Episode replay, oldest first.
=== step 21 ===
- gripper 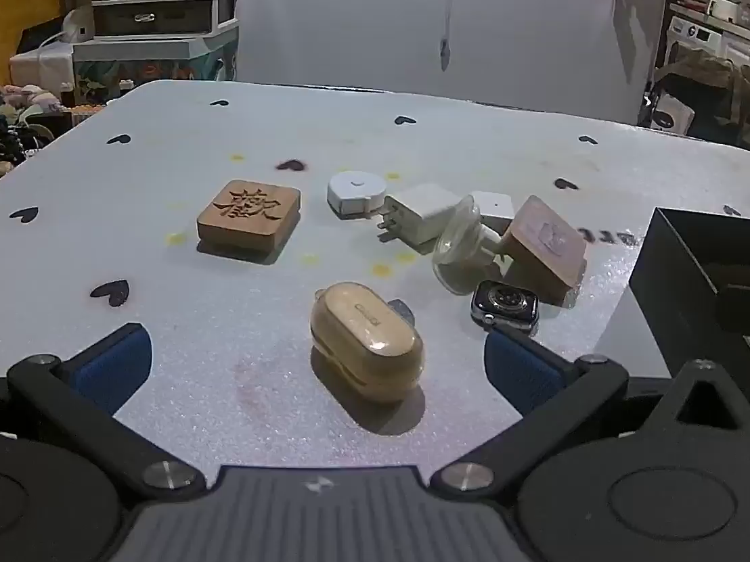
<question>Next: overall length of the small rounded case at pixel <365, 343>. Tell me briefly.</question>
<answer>About 0.074m, I think.</answer>
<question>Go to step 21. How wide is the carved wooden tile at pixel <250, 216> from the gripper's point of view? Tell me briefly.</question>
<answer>Somewhere near 0.074m.</answer>
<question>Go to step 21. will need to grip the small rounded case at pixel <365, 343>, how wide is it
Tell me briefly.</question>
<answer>Best guess: 0.046m.</answer>
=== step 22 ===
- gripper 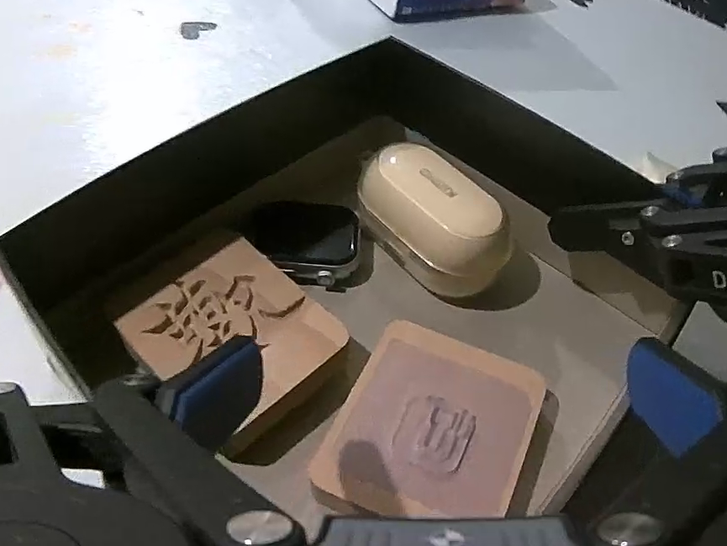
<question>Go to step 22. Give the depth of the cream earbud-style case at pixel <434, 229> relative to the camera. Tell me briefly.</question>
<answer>Roughly 0.241m from the viewpoint.</answer>
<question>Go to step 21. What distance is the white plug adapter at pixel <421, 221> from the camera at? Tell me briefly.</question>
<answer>0.376m, roughly.</answer>
